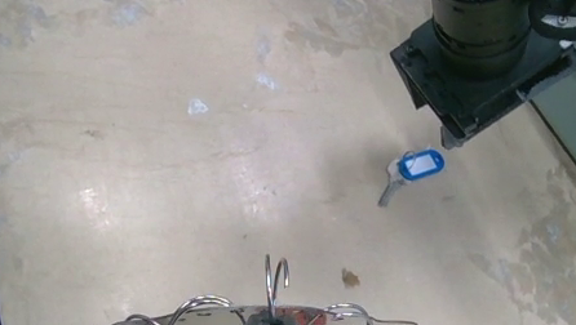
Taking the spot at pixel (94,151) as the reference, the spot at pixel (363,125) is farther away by 8.4 centimeters.
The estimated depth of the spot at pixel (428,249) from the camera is 47.1 centimeters.
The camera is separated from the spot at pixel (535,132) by 57.2 centimeters.
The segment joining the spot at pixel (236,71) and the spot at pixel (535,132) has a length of 30.7 centimeters.
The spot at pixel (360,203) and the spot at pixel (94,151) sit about 21.9 centimeters from each other.
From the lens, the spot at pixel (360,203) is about 47.5 centimeters away.
